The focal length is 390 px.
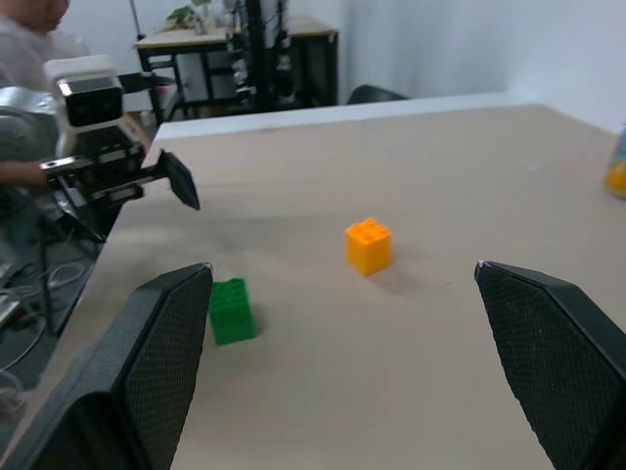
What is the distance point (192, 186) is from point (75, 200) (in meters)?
0.099

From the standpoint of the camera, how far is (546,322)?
0.074 m

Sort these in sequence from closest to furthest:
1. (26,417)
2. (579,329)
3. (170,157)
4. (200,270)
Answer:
(579,329)
(200,270)
(26,417)
(170,157)

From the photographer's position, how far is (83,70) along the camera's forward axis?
11.60 inches

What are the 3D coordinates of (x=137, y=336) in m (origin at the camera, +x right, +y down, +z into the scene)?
(-0.029, 0.017, 0.065)

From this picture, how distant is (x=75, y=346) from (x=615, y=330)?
0.349 m

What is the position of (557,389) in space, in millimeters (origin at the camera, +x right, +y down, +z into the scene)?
(47, 29, 71)

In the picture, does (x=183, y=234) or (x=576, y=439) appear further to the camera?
(x=183, y=234)

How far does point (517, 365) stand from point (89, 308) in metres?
0.359

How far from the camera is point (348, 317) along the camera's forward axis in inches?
12.45

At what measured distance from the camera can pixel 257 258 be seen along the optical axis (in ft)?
1.286

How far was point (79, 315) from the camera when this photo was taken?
33.7 centimetres

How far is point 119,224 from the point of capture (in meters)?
0.467

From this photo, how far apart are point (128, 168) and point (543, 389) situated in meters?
0.355

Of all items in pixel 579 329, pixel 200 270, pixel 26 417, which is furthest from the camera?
pixel 26 417

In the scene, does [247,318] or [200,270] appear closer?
[200,270]

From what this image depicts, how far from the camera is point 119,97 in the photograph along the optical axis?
30.7 cm

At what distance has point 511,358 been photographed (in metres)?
0.086

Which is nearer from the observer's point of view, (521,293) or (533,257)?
(521,293)

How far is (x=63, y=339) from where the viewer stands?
0.316m

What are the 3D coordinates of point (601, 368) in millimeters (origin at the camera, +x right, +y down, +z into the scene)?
(47, 21, 61)

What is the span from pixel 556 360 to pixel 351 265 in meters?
0.305

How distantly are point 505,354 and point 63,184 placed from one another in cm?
35.0
